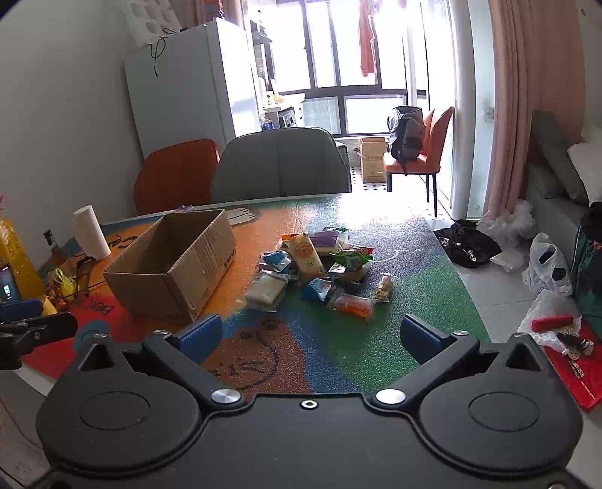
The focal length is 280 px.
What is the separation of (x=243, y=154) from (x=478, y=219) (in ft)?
5.964

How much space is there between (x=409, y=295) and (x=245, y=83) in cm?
132.0

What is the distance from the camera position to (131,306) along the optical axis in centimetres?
39.3

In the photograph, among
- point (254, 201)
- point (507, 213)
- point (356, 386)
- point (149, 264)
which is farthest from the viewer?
point (507, 213)

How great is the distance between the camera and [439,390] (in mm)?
56

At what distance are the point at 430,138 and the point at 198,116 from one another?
157.4cm

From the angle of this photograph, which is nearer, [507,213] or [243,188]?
[243,188]

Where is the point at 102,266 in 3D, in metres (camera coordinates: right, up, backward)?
(-0.531, -0.045, -0.578)

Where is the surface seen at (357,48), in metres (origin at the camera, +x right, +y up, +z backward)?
(0.559, 2.338, -2.635)

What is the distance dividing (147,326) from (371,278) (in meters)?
0.380

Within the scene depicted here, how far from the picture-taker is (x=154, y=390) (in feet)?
0.174

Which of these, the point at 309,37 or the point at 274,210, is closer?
the point at 274,210

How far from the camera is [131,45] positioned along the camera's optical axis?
0.871 m

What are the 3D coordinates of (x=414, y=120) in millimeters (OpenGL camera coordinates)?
(766, 941, -1794)

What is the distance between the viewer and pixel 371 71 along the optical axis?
2.285m

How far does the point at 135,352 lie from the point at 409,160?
2.138m

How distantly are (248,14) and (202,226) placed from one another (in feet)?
6.534

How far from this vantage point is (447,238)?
5.777 ft

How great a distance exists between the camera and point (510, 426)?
3.8cm

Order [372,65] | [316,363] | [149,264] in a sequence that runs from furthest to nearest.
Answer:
[372,65], [149,264], [316,363]

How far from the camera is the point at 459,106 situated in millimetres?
1562

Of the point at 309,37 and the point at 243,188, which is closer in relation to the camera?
the point at 243,188

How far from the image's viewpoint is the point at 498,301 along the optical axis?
1.280 metres
